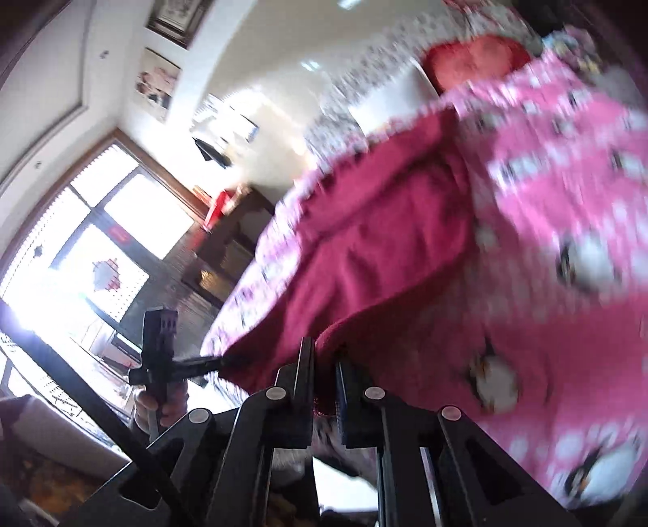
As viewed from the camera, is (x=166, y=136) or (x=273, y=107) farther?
(x=166, y=136)

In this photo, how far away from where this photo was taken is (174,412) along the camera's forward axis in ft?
0.866

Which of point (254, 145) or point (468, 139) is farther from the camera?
point (254, 145)

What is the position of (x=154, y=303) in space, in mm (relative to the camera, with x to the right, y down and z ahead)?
(-1740, 259, 2203)

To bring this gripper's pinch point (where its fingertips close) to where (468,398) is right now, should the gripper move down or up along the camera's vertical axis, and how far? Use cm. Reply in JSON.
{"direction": "down", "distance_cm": 4.1}

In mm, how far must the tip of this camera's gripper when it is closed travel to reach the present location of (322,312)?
164

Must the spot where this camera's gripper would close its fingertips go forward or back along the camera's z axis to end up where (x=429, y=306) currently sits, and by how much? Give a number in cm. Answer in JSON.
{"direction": "forward", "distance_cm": 5.9}

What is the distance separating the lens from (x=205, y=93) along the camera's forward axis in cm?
146.3

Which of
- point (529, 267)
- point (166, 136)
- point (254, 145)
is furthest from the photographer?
point (166, 136)

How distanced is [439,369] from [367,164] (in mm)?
361

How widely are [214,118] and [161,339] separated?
209.3 cm

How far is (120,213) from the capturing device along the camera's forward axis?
2.074 metres

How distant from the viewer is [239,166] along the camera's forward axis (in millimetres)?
2003

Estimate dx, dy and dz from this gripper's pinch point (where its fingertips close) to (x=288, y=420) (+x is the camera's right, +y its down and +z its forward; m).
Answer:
(-0.011, 0.009, -0.059)

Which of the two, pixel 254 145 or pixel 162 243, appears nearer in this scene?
pixel 254 145

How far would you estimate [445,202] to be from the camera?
236 millimetres

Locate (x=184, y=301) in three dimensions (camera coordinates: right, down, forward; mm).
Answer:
(-1470, 246, 2431)

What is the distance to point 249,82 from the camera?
129.3 cm

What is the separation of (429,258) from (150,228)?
2932 mm

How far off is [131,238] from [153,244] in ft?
0.939

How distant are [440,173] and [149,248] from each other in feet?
9.329

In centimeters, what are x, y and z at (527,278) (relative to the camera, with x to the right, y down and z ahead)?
(15.6, 0.0, 13.9)

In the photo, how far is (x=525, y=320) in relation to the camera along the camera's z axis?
0.413 feet

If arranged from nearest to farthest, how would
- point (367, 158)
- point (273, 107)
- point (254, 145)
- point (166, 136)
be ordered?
point (367, 158) < point (273, 107) < point (254, 145) < point (166, 136)

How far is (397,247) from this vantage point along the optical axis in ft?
0.873

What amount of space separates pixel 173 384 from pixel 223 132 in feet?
6.954

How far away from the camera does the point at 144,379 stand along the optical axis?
0.251 metres
